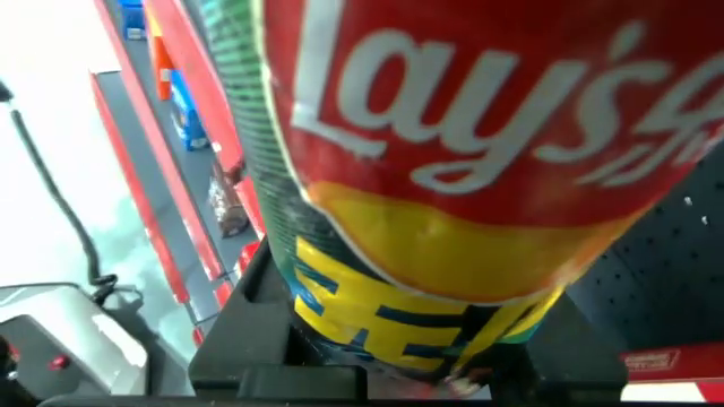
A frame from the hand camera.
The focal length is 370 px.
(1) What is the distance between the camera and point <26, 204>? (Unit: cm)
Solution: Its depth is about 111 centimetres.
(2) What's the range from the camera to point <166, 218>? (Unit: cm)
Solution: It's roughly 110 centimetres from the lens.
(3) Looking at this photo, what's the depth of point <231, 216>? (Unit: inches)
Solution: Around 26 inches.
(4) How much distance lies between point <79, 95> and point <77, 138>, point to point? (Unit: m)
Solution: Just about 0.17 metres.
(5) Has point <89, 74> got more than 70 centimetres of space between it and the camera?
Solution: Yes.
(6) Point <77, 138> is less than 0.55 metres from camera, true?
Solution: No.
